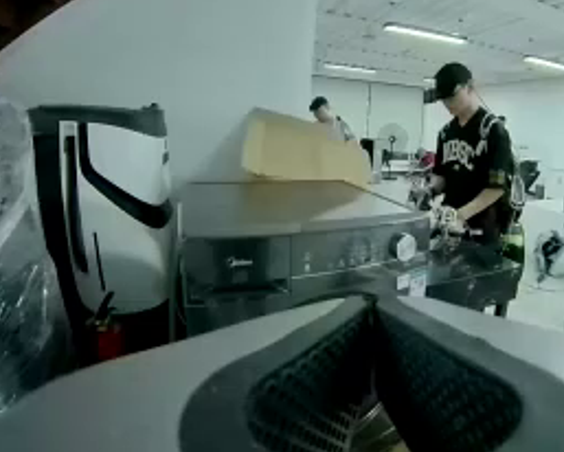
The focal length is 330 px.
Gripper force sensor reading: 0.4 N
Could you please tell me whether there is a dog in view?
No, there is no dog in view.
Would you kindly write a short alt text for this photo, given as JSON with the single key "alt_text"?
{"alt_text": "Wide-angle view of a bright indoor workspace with a dark grey appliance in the middle and people in the background"}
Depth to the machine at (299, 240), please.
Approx. 0.68 m.
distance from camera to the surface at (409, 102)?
Approx. 5.53 m.
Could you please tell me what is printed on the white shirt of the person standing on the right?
The shirt is black, with pale lettering.
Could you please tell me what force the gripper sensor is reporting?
0.4 N
